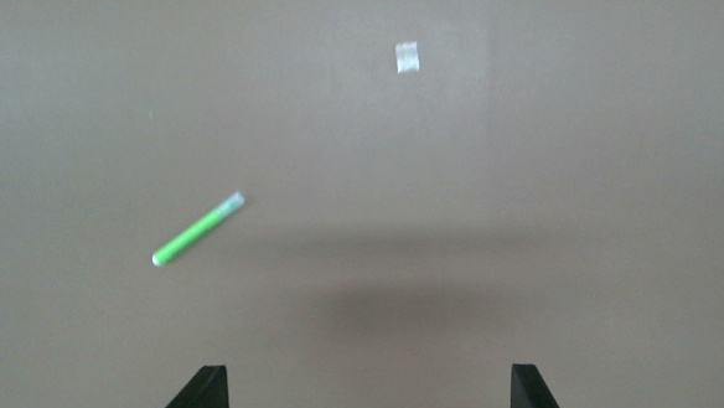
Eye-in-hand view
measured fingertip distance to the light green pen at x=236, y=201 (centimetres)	44.0
